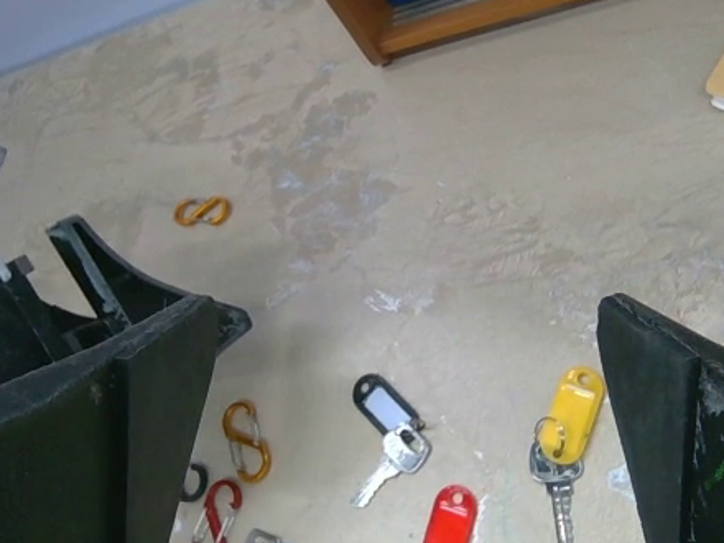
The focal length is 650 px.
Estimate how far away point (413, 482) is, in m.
0.34
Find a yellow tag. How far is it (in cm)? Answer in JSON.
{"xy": [566, 428], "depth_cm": 31.6}
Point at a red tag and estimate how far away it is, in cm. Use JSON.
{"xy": [450, 532], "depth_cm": 31.8}
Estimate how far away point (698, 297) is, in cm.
32.1
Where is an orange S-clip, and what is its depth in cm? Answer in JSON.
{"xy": [241, 438], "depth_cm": 38.9}
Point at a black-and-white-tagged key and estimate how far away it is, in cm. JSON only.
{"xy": [405, 446], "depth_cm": 34.5}
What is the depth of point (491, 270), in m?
0.37
